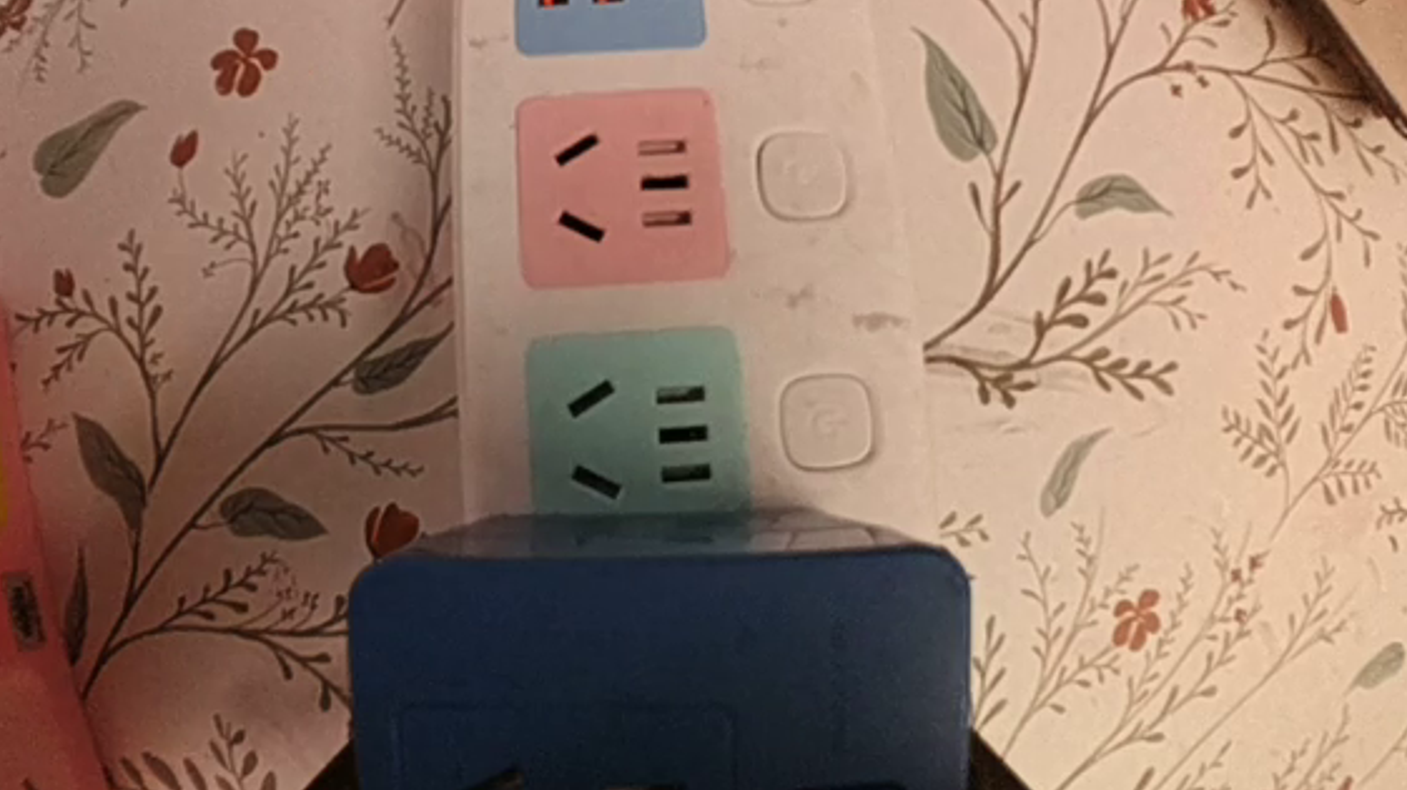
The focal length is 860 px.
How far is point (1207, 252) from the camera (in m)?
0.178
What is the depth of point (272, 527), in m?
0.157
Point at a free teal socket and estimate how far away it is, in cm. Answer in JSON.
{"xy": [638, 420], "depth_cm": 13.4}
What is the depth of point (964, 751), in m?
0.072
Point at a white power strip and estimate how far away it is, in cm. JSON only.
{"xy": [688, 299], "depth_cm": 13.7}
